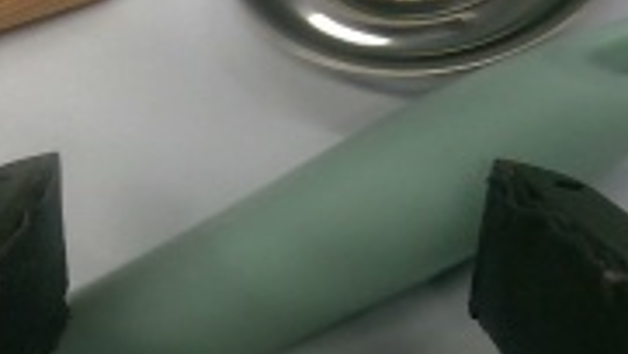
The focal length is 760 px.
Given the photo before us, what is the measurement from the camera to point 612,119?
117 millimetres

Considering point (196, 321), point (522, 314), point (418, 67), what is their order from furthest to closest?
point (418, 67) > point (196, 321) > point (522, 314)

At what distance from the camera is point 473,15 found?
0.147 meters

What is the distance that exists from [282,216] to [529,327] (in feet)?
0.139

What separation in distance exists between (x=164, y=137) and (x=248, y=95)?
0.018m

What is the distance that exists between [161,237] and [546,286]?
0.241ft

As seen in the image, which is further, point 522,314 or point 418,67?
point 418,67

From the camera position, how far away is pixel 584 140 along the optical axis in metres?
0.113

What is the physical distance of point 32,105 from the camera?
5.99 inches

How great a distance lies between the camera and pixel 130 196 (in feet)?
0.462

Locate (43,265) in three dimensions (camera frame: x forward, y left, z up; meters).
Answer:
(0.086, 0.032, -0.011)

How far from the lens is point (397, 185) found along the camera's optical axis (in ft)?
0.379

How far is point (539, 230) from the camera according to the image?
85 millimetres

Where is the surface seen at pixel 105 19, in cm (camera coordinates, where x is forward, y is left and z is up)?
(16.0, 4.6, 3.5)

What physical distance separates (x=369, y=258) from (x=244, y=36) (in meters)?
0.060

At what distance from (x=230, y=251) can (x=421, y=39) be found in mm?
58

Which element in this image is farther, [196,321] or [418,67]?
[418,67]

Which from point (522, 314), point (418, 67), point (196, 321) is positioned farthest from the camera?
point (418, 67)

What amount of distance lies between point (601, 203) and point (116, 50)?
104mm

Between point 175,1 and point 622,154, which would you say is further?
point 175,1

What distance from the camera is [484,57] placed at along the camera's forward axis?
14.2 centimetres

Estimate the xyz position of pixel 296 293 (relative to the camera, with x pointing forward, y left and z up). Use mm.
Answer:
(116, 3, -18)

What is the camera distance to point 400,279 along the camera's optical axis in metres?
0.121
